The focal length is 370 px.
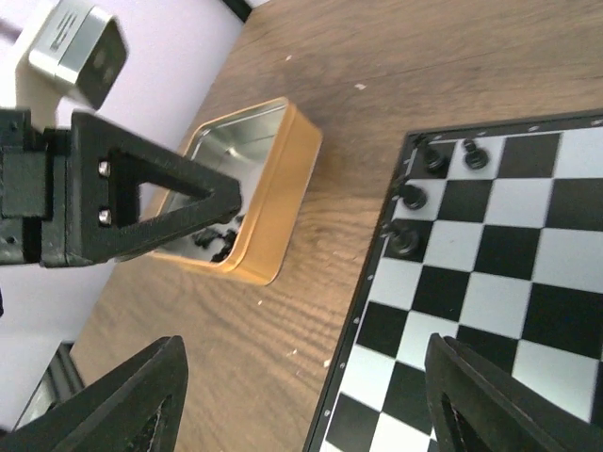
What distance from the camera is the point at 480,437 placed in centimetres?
7.0

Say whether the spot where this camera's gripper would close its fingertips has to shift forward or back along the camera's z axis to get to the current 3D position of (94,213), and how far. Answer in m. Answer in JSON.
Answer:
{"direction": "forward", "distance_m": 0.062}

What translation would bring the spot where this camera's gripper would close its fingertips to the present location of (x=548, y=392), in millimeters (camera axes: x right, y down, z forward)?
(116, 44, 76)

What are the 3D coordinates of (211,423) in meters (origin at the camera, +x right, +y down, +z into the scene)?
(-0.079, 0.177, 0.326)

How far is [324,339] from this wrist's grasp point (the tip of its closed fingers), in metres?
0.199

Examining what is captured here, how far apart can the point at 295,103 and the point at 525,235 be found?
328 mm

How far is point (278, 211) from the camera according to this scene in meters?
0.347

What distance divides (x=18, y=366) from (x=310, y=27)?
711 mm

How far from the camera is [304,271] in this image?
0.330 metres

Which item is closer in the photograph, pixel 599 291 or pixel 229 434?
pixel 599 291

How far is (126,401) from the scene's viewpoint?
0.214 ft

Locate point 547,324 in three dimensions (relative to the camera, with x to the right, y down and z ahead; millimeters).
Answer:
(124, 49, 182)

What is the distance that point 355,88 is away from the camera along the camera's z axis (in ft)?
1.288

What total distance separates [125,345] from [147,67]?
0.485 meters

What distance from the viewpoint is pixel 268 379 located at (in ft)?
1.001

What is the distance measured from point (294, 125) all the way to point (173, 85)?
17.68 inches

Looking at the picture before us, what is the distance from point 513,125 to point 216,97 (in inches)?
20.30

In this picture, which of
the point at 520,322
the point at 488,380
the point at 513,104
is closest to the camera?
the point at 488,380

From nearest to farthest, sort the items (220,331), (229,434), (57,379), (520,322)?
1. (520,322)
2. (229,434)
3. (220,331)
4. (57,379)

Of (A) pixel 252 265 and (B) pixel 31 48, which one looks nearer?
(B) pixel 31 48

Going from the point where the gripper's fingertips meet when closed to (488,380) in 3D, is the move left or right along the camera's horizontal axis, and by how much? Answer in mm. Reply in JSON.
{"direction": "right", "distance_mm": 33}

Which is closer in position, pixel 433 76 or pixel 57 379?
pixel 433 76

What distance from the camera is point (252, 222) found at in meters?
0.327

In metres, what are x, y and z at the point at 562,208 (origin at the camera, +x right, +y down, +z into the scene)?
(0.144, -0.009, 0.200)

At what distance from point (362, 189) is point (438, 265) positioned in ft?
0.372

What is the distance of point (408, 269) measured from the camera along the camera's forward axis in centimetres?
24.5

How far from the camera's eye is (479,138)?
0.825 feet
